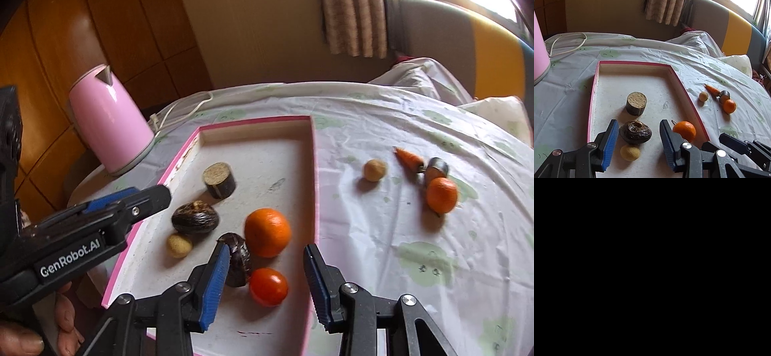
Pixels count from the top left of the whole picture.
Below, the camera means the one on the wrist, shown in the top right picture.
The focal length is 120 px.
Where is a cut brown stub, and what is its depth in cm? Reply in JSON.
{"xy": [636, 103], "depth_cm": 20.5}
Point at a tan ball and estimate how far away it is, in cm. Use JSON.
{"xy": [703, 96], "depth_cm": 26.8}
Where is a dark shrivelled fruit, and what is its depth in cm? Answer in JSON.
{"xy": [635, 132], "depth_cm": 15.8}
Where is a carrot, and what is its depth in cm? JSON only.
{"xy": [712, 89], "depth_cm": 30.5}
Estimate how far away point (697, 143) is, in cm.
19.1
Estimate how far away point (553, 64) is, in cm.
29.9
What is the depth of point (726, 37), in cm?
86.0
